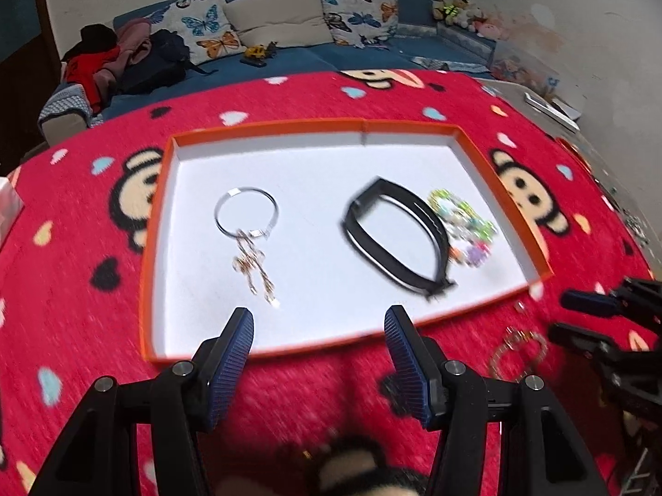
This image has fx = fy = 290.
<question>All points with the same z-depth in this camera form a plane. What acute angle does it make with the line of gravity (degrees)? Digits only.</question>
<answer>57</answer>
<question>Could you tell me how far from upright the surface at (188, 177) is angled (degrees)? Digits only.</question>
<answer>87</answer>
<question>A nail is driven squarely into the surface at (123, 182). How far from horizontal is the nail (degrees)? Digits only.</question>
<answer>90</answer>
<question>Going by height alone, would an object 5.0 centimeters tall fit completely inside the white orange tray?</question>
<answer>No.</answer>
